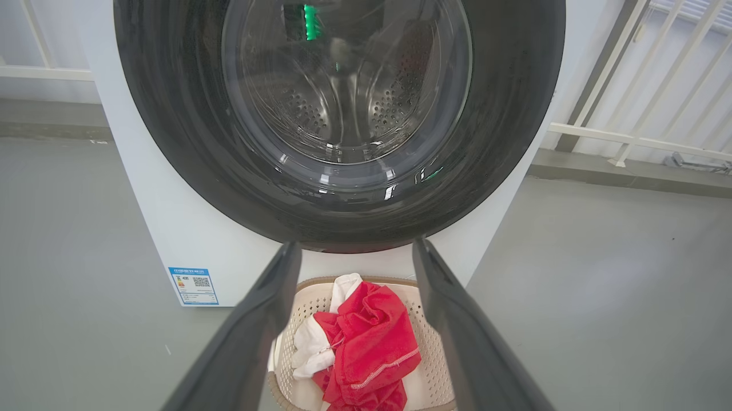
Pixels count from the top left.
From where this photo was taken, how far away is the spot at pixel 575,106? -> 1.48 metres
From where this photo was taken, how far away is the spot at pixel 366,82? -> 0.39 metres
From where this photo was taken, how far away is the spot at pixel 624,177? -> 1.49 metres
